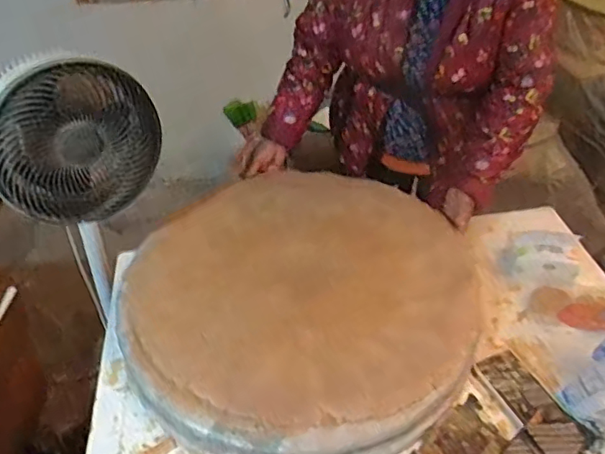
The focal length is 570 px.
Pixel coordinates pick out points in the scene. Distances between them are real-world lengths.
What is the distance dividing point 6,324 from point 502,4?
4.526 ft

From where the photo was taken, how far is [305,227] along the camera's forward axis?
1160mm

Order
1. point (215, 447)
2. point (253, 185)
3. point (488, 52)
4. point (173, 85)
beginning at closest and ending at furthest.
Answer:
point (215, 447) → point (488, 52) → point (253, 185) → point (173, 85)

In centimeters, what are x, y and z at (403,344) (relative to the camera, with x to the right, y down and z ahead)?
(16.5, 19.1, 95.4)

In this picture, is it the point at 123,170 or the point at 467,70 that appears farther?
the point at 467,70

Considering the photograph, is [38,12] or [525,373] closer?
[525,373]

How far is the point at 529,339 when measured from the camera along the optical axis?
39.91 inches

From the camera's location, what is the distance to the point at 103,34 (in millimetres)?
2136

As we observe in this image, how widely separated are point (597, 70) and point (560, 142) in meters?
0.274

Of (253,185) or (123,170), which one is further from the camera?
(253,185)

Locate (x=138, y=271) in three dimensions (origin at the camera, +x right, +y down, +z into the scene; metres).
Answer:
(-0.305, 0.082, 1.066)

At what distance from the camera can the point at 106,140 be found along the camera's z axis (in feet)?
3.227

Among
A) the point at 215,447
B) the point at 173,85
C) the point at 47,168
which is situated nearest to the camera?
the point at 215,447

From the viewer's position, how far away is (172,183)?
248.6 cm

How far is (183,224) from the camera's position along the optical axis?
1190 millimetres

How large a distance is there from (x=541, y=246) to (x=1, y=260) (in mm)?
1746

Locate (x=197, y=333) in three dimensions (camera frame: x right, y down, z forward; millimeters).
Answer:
(-175, 176, 965)

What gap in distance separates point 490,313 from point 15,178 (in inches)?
32.90

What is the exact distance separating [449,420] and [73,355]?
1351mm

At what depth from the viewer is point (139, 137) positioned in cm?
101.4

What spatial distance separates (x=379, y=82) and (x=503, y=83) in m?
0.250

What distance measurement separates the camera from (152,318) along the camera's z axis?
0.976 metres

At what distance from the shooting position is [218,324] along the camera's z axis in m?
0.982
